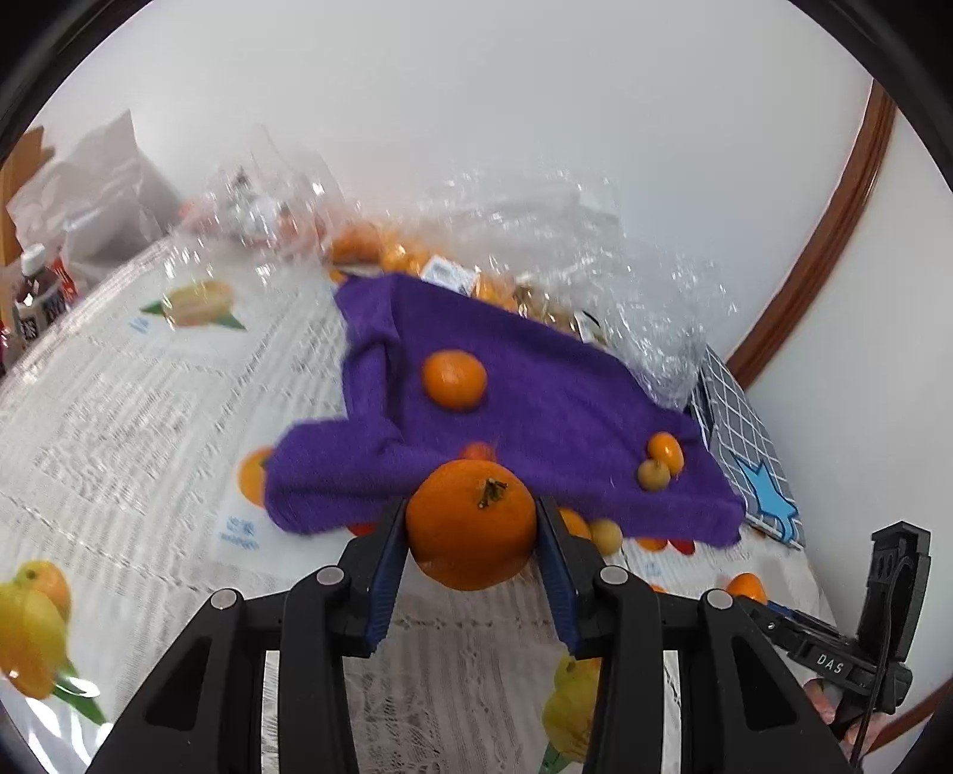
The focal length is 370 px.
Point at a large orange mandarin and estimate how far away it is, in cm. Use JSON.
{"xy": [471, 524], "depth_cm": 9.8}
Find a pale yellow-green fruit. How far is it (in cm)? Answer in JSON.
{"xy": [654, 475], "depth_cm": 26.3}
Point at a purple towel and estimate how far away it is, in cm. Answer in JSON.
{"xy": [536, 393], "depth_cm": 31.0}
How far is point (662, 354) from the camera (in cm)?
40.2
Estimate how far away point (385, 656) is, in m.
0.115
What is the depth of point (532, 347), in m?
0.354
